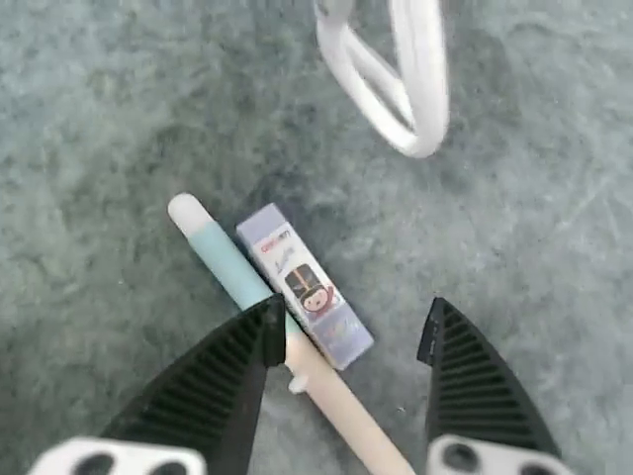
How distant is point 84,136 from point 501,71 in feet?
0.552

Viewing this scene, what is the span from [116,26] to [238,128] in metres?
0.062

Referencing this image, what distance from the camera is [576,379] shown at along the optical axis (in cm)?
17.1

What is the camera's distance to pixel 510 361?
0.556ft

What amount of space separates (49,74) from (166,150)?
5.2 centimetres

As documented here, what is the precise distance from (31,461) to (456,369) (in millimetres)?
143

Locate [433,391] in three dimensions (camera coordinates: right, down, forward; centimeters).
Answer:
(2.3, 3.2, 9.4)

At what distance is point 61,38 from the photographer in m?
0.170

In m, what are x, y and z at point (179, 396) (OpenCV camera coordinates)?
(-0.030, 0.032, 0.091)

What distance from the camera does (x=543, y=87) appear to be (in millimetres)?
192

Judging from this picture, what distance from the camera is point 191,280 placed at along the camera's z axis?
16.1 cm

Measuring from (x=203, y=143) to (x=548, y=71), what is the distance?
150 millimetres

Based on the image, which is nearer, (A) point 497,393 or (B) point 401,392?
(A) point 497,393

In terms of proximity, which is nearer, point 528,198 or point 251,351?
point 251,351

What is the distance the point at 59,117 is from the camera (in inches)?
6.50

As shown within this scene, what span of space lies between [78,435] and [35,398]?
1.9 centimetres

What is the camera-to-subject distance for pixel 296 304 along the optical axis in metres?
0.154

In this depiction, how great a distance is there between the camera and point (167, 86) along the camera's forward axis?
0.171 m

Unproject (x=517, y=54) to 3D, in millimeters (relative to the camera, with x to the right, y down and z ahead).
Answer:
(84, -80, 195)

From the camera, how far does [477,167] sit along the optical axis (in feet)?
0.592
